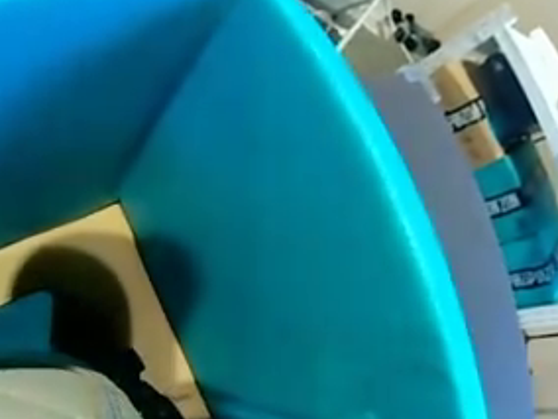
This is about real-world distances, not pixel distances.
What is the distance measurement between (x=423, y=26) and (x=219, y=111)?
92.23 inches

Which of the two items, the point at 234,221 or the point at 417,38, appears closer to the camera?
the point at 234,221

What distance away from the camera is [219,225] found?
4.51 inches

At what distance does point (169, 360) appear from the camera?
0.168m

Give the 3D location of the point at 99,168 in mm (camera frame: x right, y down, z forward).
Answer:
(-58, -15, 128)

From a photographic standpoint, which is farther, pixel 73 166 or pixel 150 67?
pixel 73 166

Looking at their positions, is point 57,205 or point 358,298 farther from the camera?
point 57,205

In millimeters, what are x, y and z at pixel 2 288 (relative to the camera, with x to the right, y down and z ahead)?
(-111, 29, 139)

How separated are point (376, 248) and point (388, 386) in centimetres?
3.0

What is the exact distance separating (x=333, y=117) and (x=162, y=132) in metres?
0.067

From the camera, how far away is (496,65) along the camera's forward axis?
999 millimetres

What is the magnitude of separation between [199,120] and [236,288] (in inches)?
1.91

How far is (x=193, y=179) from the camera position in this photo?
117 mm

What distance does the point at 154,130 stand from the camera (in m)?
0.124

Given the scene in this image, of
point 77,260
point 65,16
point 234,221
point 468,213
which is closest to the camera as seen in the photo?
point 65,16

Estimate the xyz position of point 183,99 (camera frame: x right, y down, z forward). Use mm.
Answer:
(-24, -30, 106)

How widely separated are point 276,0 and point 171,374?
0.153 m

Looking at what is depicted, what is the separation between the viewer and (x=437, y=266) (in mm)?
69

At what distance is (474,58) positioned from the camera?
1085mm

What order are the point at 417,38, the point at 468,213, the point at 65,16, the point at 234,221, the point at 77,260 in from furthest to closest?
the point at 417,38
the point at 468,213
the point at 77,260
the point at 234,221
the point at 65,16

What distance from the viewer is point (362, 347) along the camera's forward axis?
0.274 feet

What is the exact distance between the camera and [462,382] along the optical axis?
67mm

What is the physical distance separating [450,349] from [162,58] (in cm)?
8.4
